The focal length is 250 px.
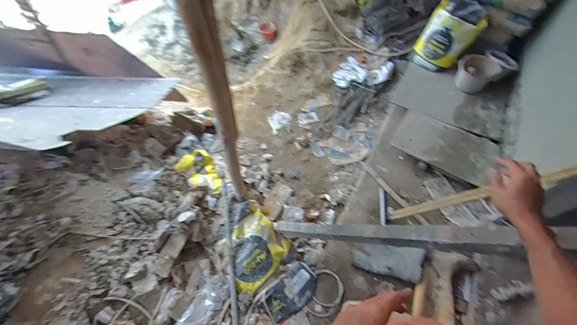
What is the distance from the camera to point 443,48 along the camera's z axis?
185.5 centimetres

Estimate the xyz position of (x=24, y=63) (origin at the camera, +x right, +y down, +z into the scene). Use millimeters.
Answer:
(-2069, -776, 1946)

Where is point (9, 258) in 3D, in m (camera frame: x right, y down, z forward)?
(-1.031, 0.356, 0.918)

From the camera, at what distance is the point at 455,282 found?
1.30m

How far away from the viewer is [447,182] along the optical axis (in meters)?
1.56

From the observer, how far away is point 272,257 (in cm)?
129.9

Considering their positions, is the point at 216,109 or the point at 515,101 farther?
the point at 515,101

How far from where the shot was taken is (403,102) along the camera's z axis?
2.24 meters

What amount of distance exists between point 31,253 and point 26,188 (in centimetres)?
27.7

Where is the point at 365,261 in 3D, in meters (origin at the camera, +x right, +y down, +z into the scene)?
(0.409, 0.528, 1.328)

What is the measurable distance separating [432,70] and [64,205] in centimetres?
248.7

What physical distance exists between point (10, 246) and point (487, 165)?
2.32 metres

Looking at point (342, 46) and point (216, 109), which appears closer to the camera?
point (216, 109)

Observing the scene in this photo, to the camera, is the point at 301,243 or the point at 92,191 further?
the point at 301,243

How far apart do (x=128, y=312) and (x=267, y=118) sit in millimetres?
1575

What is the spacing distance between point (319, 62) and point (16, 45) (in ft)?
7.89

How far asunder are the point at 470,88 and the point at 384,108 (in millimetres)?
595

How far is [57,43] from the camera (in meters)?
1.72

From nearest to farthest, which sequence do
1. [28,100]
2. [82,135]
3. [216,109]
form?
[216,109] → [82,135] → [28,100]

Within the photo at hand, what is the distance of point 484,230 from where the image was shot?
61.9cm

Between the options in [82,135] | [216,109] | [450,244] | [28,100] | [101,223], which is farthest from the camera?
[28,100]

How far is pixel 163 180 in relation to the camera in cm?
148.0

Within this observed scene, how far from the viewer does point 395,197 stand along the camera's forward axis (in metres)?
1.53
